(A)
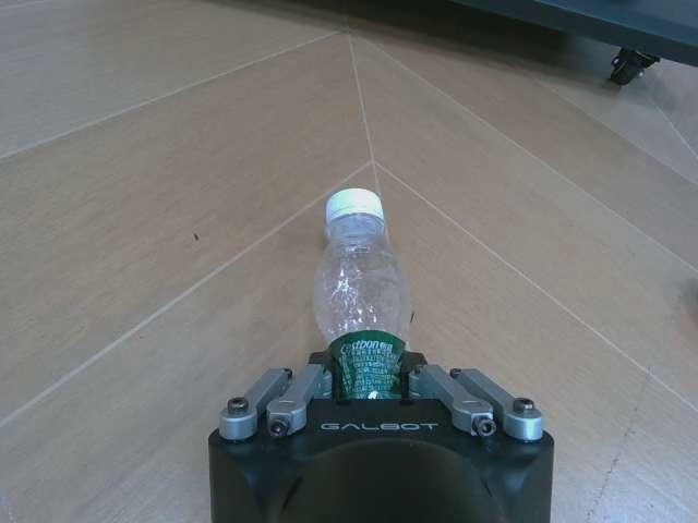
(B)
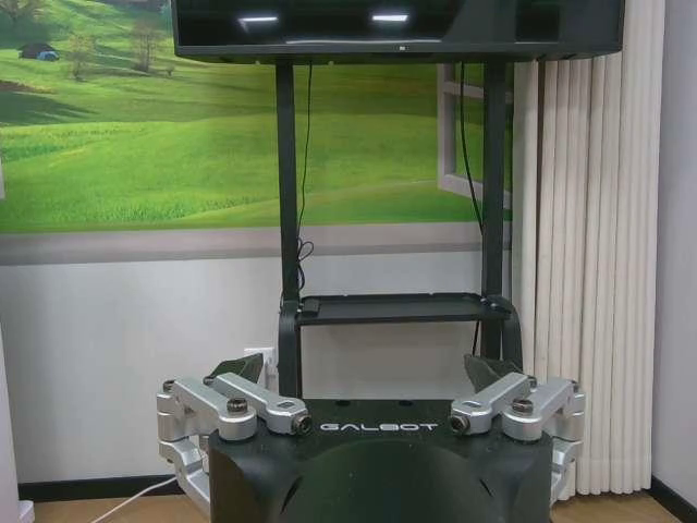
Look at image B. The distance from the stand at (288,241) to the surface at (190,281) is 32.8 centimeters.
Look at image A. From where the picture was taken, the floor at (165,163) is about 28.5 centimeters away.
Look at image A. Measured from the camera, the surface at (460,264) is 28.7 centimeters away.
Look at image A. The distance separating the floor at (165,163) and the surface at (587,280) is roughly 30.3 centimeters.
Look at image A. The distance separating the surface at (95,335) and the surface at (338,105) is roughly 25.4 centimeters.
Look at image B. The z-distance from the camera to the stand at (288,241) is 105.3 centimeters.
